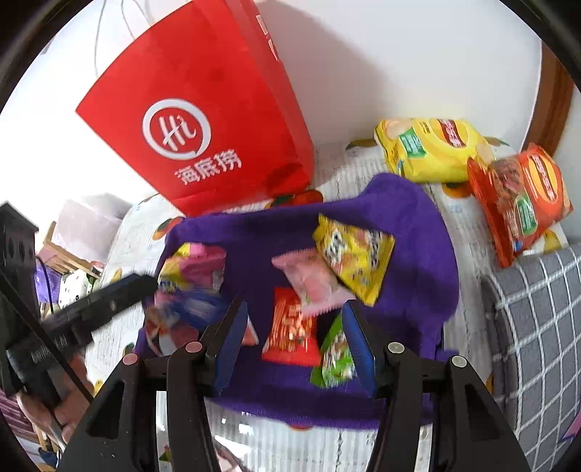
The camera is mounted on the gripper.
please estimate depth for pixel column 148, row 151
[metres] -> 0.211 metres.
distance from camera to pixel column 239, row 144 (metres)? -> Approximately 0.216 metres.
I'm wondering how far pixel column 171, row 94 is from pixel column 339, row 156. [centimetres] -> roughly 24.7 centimetres
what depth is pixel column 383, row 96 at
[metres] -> Estimated at 0.252 metres.
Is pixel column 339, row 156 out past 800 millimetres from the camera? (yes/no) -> No.
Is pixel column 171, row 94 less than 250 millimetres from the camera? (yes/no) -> Yes.
